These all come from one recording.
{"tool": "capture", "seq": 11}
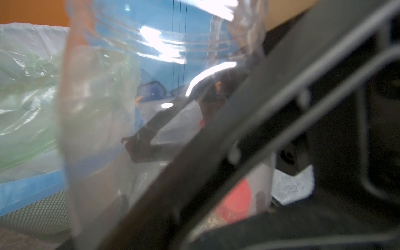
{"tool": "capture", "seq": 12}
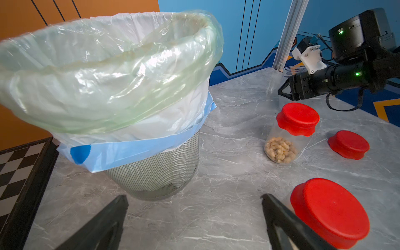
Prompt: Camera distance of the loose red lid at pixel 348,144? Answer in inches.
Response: roughly 13.6 inches

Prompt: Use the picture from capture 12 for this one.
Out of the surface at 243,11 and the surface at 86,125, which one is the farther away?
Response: the surface at 243,11

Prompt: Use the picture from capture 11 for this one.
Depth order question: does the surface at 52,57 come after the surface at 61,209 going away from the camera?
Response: yes

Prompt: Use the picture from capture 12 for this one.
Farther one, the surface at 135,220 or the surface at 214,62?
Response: the surface at 135,220

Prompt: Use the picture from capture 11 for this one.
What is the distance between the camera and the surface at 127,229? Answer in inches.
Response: roughly 1.4 inches

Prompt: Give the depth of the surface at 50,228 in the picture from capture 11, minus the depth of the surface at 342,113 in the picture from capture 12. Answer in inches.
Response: -10.3 inches

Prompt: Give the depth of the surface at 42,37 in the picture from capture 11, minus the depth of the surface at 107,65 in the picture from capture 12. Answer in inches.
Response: 6.0 inches

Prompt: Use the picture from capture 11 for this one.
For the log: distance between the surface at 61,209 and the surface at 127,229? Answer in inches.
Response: roughly 9.6 inches

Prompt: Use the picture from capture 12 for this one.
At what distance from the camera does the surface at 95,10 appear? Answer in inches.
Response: roughly 14.0 inches

